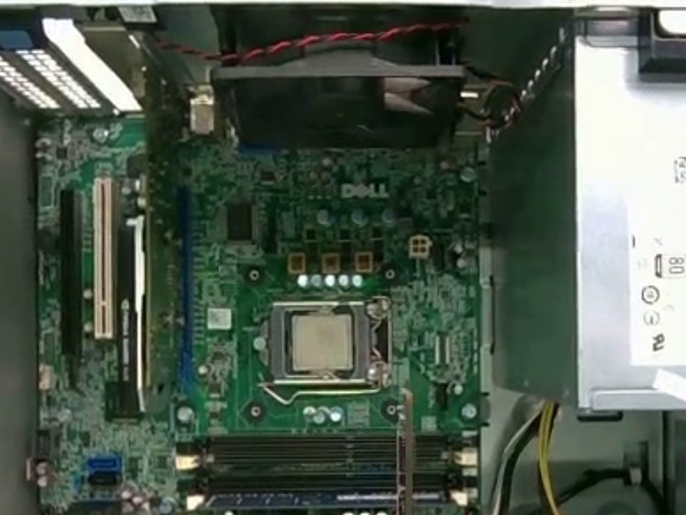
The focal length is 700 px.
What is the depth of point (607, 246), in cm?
24.8
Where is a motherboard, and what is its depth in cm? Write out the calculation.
Position in the image: (247, 306)
Opposite edges: (39, 335), (480, 340)
Span in the image = √((480 − 39)² + (340 − 335)²) = 441 px
Real span ≈ 24.2 cm
Distance from the camera = focal length × real span ÷ span in the image = 700 × 24.2 ÷ 441 = 38.4 cm
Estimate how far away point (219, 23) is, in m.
0.24
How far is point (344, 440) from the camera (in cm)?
38.1
